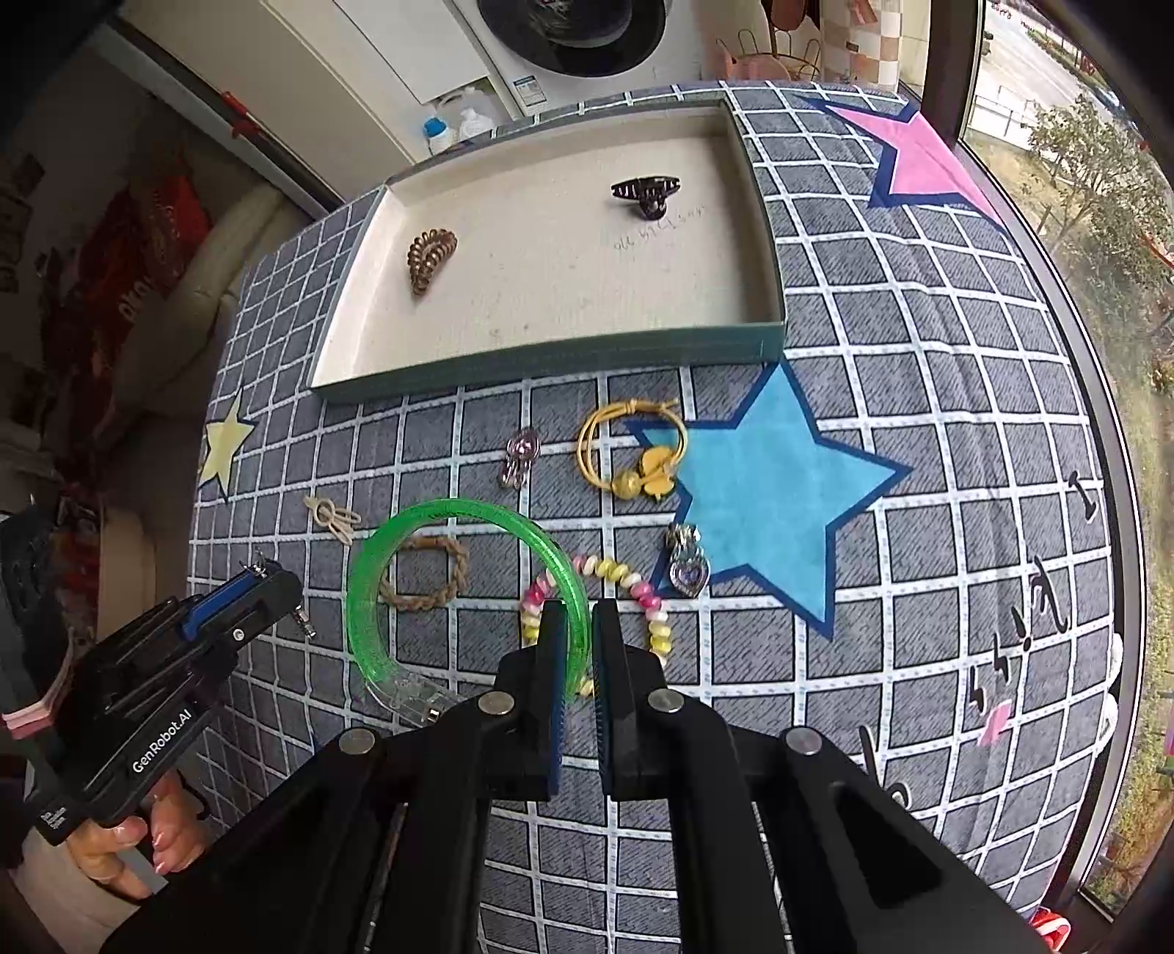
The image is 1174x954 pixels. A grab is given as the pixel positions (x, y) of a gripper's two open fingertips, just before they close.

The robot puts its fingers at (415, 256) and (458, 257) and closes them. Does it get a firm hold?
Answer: Yes

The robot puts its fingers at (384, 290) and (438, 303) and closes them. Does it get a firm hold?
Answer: No

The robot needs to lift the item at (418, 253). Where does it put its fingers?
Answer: [[406, 272], [450, 269]]

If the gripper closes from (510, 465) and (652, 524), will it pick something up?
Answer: No

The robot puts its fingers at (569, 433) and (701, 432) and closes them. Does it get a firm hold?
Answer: Yes

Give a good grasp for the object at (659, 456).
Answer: [[558, 430], [711, 479]]

